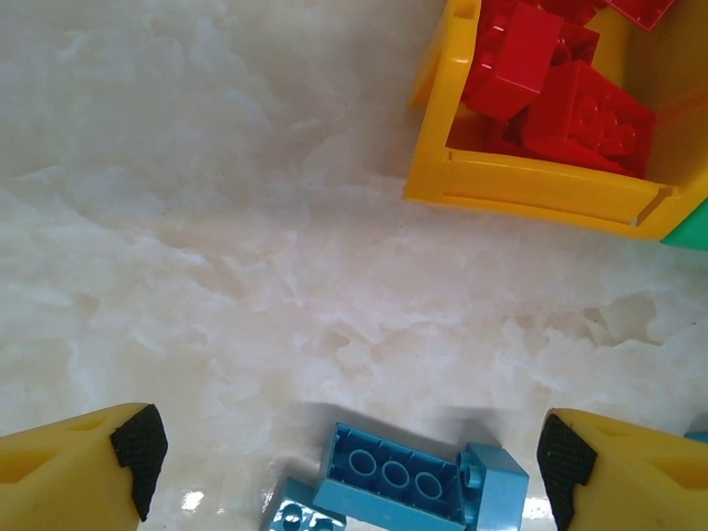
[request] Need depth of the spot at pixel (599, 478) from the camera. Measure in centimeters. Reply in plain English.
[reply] I'd say 7.4 centimetres.
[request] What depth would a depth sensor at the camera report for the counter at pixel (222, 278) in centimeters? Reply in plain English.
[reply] It's roughly 21.3 centimetres from the lens.
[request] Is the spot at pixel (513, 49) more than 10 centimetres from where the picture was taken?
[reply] Yes.
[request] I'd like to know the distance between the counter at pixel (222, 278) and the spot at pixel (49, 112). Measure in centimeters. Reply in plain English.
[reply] Just about 11.6 centimetres.
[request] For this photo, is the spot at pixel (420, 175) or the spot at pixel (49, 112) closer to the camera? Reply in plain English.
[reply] The spot at pixel (420, 175) is closest.
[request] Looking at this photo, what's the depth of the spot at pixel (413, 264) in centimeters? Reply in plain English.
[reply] Estimated at 21.8 centimetres.
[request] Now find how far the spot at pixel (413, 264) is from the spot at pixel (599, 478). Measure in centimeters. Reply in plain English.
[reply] approx 15.0 centimetres
